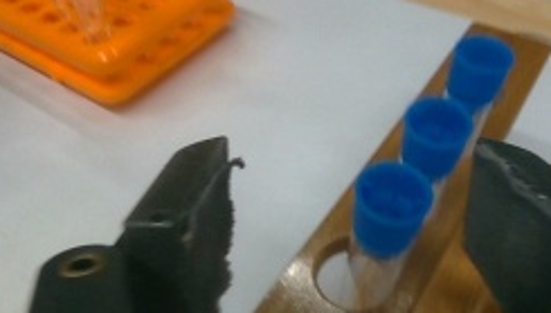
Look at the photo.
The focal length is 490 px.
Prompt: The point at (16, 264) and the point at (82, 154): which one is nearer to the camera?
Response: The point at (16, 264).

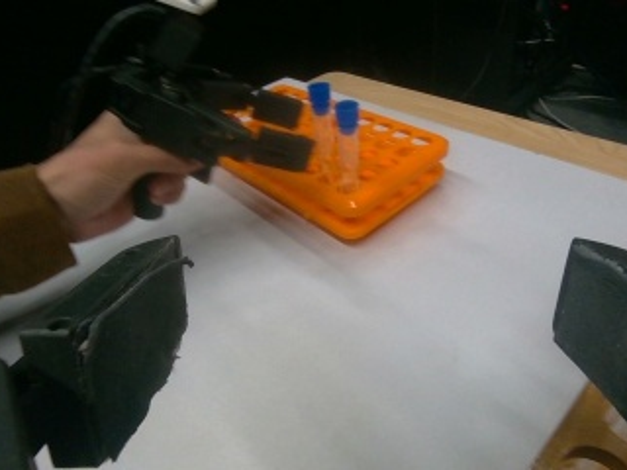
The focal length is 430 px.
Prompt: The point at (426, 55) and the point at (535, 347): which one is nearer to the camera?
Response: The point at (535, 347).

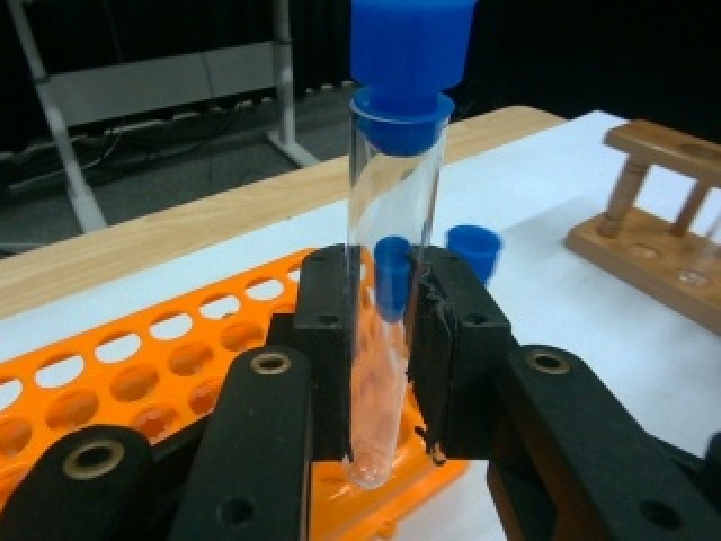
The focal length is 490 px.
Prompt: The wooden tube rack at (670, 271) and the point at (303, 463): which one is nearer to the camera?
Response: The point at (303, 463).

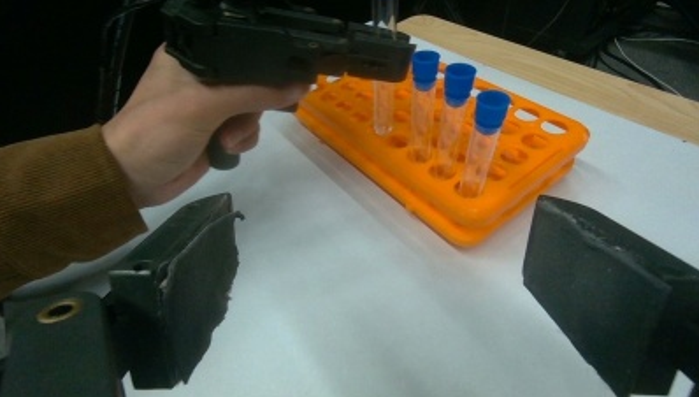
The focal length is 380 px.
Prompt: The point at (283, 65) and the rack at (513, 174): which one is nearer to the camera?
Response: The point at (283, 65).

